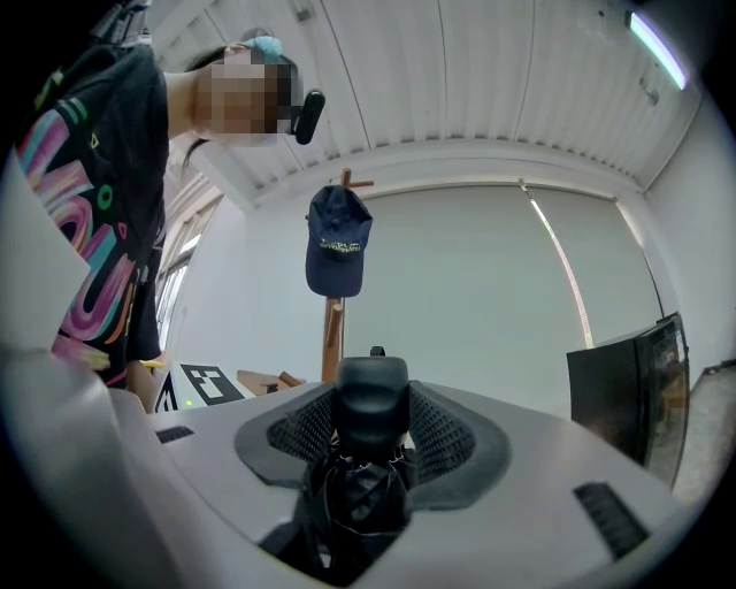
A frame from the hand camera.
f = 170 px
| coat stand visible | yes |
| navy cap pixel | (339,244) |
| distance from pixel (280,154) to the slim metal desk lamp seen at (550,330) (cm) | not in this picture |
